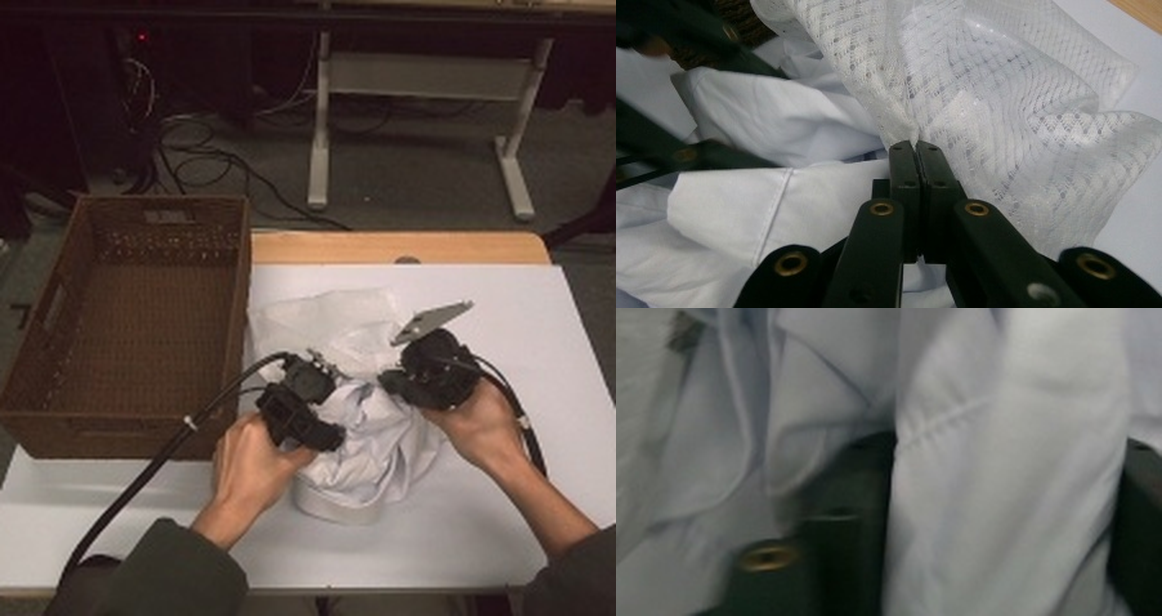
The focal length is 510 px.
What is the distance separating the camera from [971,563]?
7.7 cm

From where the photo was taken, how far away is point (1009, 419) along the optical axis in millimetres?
77

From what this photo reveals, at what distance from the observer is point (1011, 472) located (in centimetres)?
7.7

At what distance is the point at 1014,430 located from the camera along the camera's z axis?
0.253 ft

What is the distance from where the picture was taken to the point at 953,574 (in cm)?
7.7

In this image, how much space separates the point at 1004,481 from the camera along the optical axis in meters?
0.077

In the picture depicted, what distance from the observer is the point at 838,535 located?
2.97 inches

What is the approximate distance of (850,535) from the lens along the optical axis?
7.5 centimetres

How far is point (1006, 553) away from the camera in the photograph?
7.8cm
